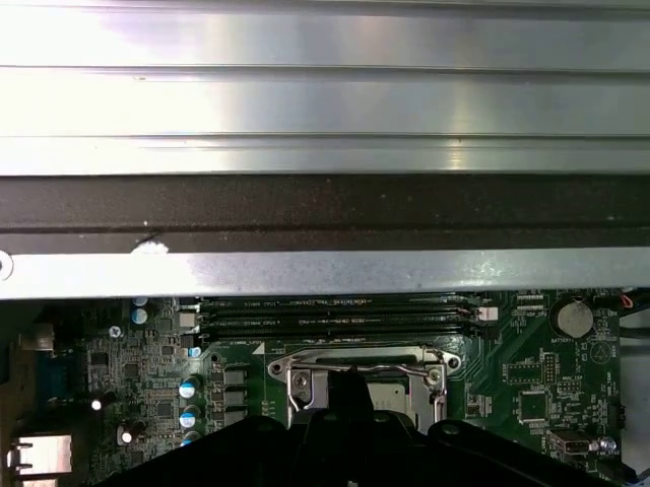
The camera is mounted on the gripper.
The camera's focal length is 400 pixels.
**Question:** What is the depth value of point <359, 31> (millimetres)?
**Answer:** 234

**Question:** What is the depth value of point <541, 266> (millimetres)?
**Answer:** 64

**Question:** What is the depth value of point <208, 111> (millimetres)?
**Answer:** 235

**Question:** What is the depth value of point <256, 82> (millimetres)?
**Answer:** 234

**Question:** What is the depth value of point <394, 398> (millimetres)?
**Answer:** 205

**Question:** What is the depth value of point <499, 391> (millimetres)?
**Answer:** 217

